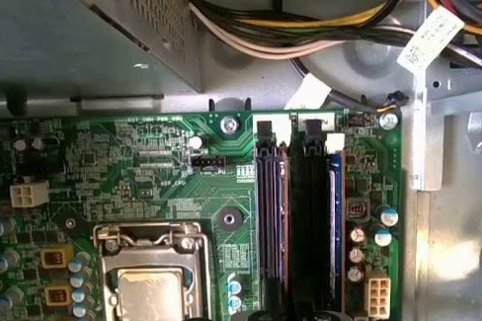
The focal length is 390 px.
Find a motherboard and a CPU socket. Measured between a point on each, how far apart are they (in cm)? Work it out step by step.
Motherboard: at (94, 231), depth ~ 17.8 cm
CPU socket: at (153, 263), depth ~ 18.1 cm
Offset in the image plane ~ 3.0 cm
Depth offset = 18.1 - 17.8 = 0.3 cm
Straight-line distance = sqrt(offset in the image plane**2 + depth offset**2) = sqrt(3.0**2 + 0.3**2) = 3.0 cm
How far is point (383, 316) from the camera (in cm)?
17.8
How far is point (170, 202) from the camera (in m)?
0.182
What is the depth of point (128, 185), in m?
0.181
